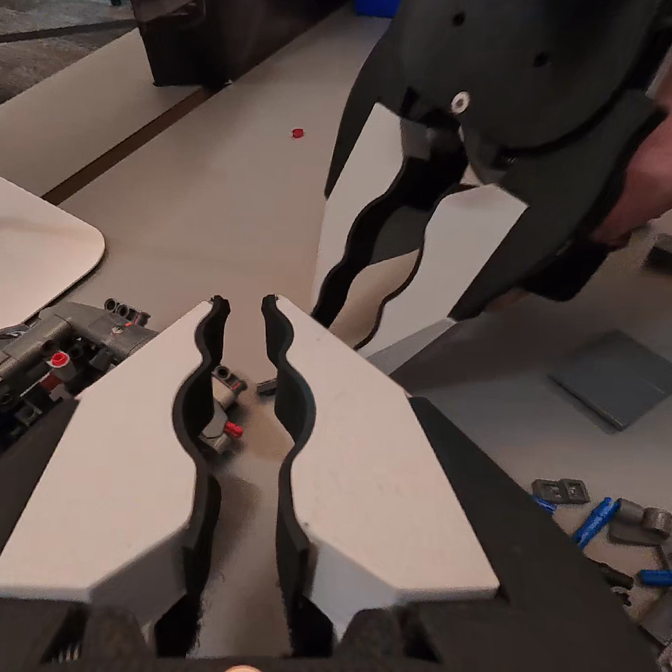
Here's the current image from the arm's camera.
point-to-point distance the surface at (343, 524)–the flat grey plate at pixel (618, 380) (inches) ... 8
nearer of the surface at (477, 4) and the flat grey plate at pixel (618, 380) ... surface at (477, 4)
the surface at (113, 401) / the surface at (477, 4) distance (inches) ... 6
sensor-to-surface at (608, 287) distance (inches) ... 11
